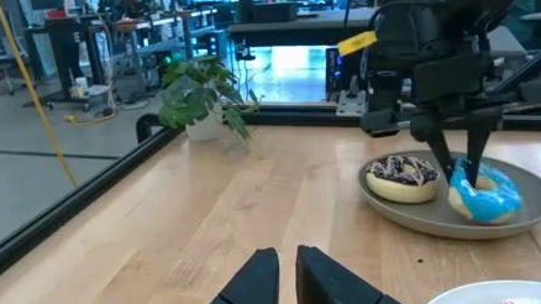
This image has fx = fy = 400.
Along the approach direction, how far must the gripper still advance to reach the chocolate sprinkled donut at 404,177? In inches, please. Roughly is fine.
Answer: about 12 inches
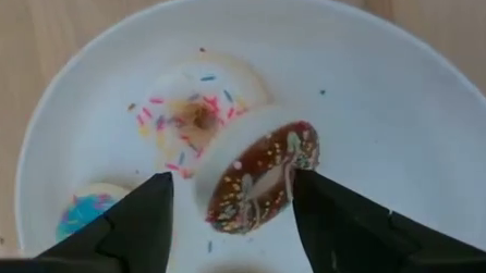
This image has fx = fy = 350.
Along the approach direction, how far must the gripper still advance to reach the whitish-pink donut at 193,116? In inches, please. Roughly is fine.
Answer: about 1 inch
